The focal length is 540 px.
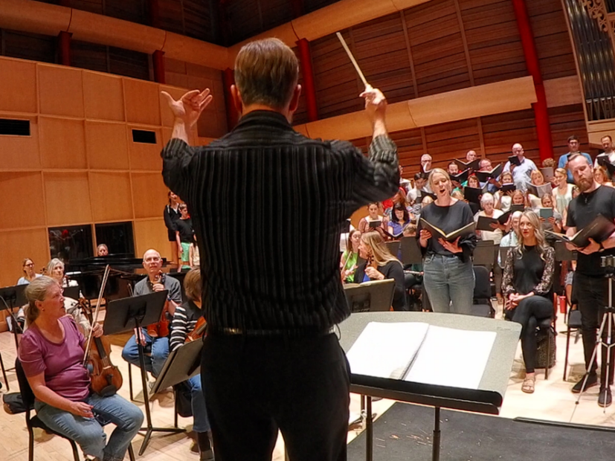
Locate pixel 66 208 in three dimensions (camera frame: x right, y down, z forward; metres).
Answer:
(-4.39, -0.40, 9.86)

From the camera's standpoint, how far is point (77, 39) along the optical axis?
1121 cm

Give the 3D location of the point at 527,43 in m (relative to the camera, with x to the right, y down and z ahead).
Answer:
(4.13, -3.51, 10.08)

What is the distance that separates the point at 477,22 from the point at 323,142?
1079 cm

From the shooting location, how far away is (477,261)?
5921 millimetres

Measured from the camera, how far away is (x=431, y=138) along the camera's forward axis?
11.7 metres

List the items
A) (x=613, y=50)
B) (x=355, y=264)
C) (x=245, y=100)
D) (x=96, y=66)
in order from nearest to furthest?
(x=245, y=100), (x=355, y=264), (x=613, y=50), (x=96, y=66)

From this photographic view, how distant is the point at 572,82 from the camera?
992 centimetres

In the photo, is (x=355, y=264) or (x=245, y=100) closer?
(x=245, y=100)

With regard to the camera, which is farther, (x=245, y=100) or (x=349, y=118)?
(x=349, y=118)

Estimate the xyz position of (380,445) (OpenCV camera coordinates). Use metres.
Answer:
(0.36, 1.06, 2.65)

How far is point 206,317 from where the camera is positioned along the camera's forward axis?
4.10ft

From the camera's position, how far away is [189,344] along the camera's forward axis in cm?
293

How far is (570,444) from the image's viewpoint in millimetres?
2534

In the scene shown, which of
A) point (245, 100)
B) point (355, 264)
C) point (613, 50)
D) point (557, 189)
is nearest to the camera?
point (245, 100)

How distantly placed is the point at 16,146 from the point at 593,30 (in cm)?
1030

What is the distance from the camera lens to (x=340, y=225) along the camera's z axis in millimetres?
1238

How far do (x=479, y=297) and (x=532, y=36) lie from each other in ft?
22.8

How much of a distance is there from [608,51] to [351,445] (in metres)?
9.63

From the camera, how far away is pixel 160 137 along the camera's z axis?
1147 centimetres

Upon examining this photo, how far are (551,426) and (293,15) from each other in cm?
1165

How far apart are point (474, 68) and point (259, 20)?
5438 millimetres

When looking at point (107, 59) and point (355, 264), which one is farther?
point (107, 59)
